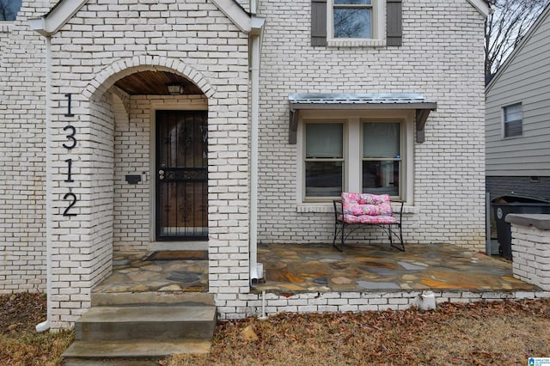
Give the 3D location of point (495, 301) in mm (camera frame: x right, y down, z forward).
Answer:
(2403, 1298, 3709)

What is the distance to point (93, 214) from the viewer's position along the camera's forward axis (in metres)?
3.57

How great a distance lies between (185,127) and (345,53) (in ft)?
10.2

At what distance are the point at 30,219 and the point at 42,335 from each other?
207cm

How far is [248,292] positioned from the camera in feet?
11.6

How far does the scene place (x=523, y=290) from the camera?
3748 mm

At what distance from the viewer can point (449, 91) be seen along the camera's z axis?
614cm

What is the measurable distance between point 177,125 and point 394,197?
4.07m

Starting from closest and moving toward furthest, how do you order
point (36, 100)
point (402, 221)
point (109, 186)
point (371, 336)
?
point (371, 336) < point (109, 186) < point (36, 100) < point (402, 221)

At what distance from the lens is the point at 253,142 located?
12.5ft

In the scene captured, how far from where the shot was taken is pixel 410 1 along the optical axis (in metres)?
6.09

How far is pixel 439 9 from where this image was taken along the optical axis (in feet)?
19.9

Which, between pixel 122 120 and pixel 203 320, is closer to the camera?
pixel 203 320

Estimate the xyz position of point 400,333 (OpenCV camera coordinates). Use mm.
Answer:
(1190, 1425, 3215)

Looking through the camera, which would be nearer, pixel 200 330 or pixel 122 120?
pixel 200 330

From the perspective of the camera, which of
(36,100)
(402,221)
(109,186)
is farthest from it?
(402,221)

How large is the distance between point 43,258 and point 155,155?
2134mm

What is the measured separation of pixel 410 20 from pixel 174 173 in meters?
4.94

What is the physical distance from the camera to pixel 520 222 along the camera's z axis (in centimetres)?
402

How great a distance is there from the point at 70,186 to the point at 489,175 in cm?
1117

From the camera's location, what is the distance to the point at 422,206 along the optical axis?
6.12m

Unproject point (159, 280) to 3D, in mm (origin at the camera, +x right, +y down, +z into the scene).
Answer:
(-1322, 1116, 3891)

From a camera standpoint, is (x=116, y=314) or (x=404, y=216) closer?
(x=116, y=314)
